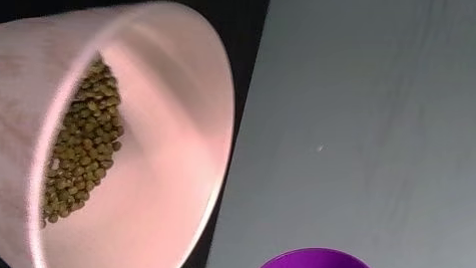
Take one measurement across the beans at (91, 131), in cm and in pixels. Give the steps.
Actual size ≈ 7.9 cm
Edge pixels: (60, 218), (113, 74)
Size in the image = sqrt((113 - 60)^2 + (218 - 74)^2) = 153 px
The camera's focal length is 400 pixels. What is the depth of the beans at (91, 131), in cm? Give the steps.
Distance = focal length * actual size / size in the image = 400 * 7.9 / 153 = 20.7 cm
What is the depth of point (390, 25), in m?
0.662
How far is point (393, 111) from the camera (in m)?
0.672
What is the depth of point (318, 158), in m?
0.709
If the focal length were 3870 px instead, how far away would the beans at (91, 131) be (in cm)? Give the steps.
Distance = focal length * actual size / size in the image = 3870 * 7.9 / 153 = 199.8 cm
